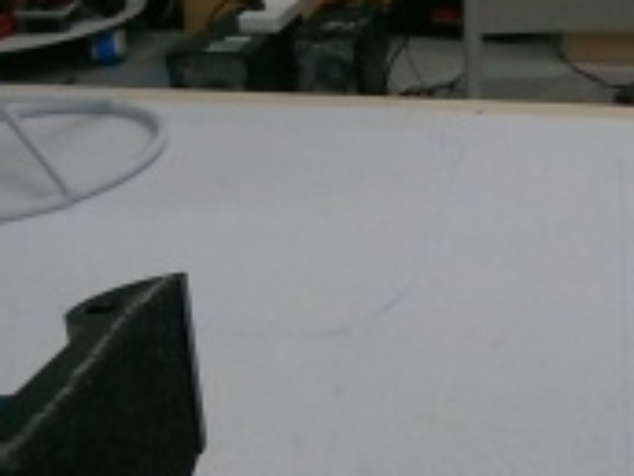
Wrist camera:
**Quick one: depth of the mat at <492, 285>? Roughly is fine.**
27 cm

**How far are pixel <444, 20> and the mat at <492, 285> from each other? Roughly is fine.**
270 cm

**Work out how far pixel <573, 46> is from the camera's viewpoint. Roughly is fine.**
262 cm

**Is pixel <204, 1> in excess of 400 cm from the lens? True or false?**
False

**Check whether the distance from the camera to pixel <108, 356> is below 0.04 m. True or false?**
False

